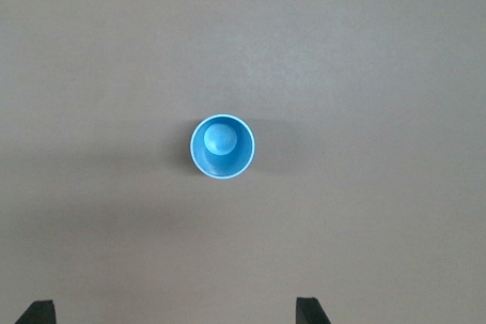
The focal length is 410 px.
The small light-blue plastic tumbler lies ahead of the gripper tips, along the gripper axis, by 44.5cm.
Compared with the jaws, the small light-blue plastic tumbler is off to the right.
